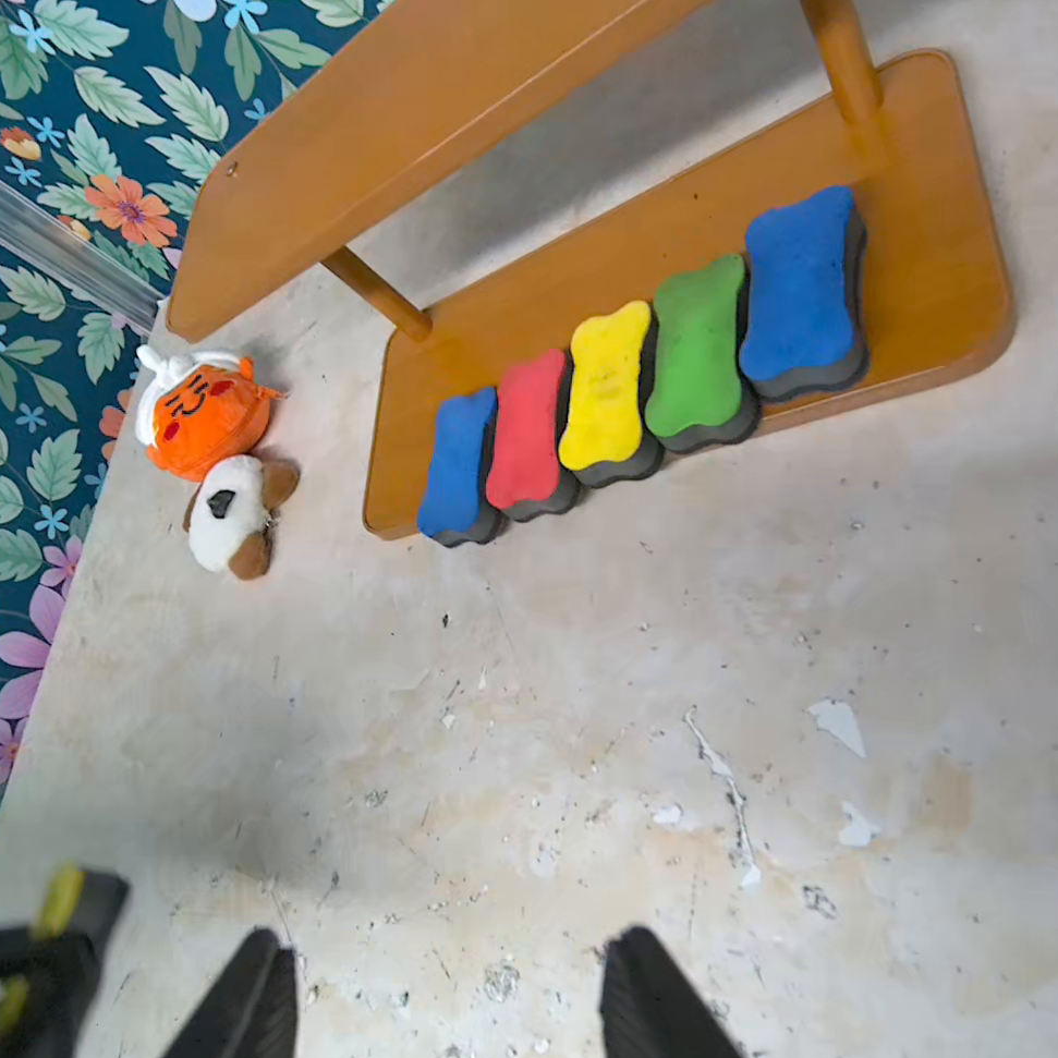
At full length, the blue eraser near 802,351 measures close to 6.7 centimetres.
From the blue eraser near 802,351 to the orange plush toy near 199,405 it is 38.4 centimetres.
